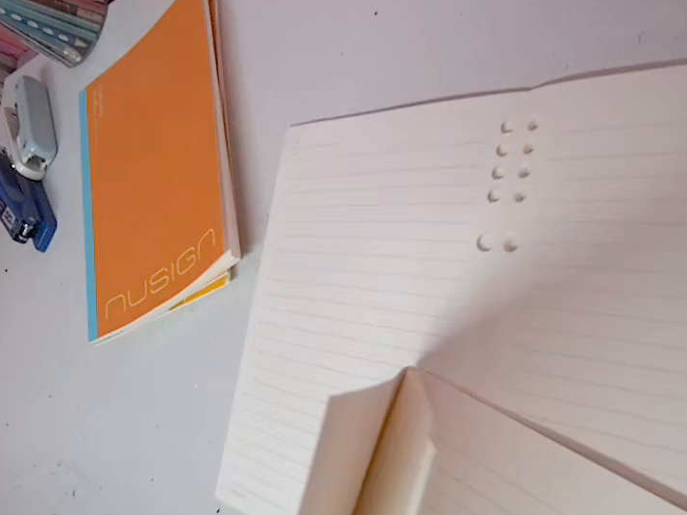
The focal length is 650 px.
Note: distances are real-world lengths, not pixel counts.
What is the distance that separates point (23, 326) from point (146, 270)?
24.0 centimetres

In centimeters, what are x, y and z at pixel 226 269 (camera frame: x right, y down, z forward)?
(-7.5, 0.8, 39.7)

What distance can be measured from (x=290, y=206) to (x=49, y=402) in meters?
0.301

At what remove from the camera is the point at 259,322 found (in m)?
0.377

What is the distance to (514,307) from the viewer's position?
28.0 centimetres

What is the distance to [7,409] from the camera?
1.892 feet

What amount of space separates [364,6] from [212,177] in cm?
12.9

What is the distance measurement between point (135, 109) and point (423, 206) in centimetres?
26.8

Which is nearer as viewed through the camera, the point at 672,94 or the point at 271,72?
the point at 672,94

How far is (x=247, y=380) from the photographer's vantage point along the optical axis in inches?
14.62

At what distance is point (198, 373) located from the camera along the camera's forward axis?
40.3cm

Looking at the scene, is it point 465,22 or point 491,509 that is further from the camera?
point 465,22

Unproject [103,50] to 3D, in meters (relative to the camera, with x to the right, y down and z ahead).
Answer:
(-0.228, -0.179, 0.600)

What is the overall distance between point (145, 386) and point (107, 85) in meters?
0.235

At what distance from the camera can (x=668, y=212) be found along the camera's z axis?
0.255 m

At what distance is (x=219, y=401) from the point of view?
0.384 metres

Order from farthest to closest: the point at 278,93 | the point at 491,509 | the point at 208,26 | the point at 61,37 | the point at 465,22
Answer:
the point at 61,37 > the point at 208,26 > the point at 278,93 > the point at 465,22 > the point at 491,509

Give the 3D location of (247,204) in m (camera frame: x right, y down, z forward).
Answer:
(-0.064, -0.030, 0.410)

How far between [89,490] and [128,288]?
15.1cm

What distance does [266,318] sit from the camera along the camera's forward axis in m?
0.373

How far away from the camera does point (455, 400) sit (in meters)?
0.286

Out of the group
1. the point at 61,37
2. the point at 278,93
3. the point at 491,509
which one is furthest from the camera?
the point at 61,37
